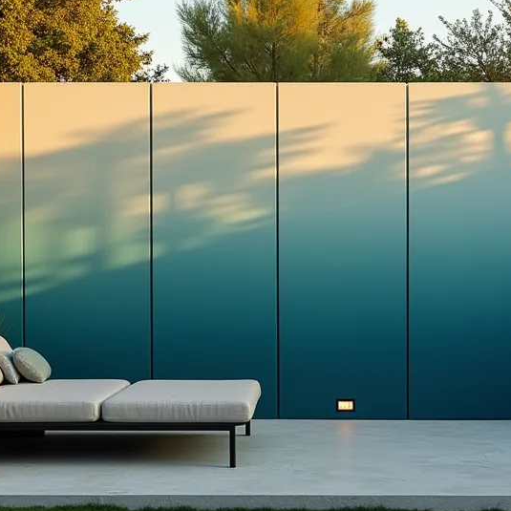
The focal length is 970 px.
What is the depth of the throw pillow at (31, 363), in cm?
585.2
